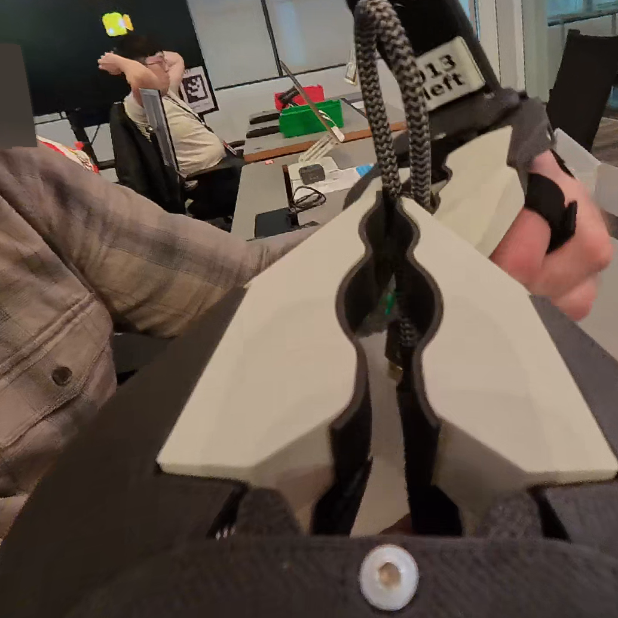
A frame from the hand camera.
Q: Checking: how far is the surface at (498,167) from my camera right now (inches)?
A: 6.1
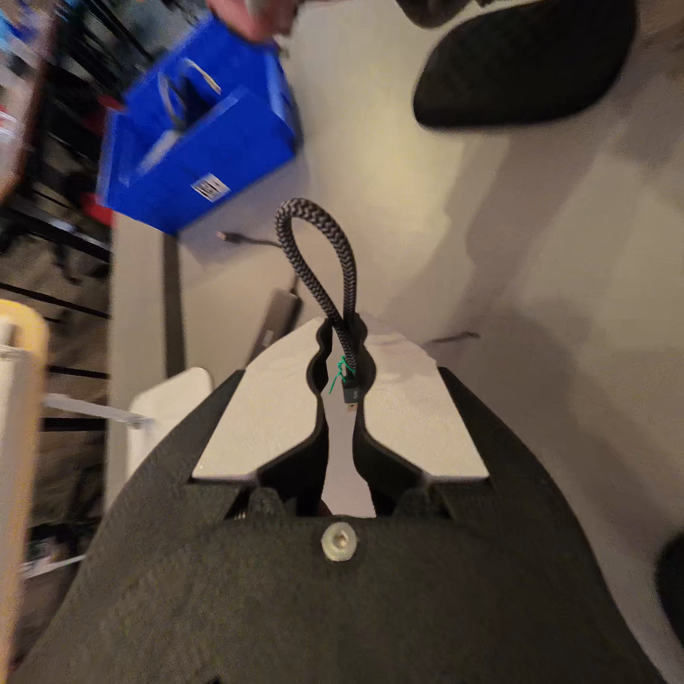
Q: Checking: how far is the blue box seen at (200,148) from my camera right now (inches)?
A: 14.4
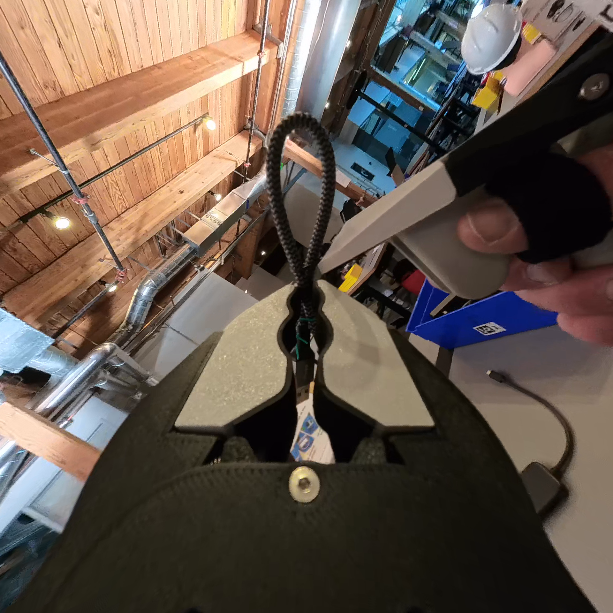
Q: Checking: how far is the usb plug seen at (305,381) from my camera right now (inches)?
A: 5.6
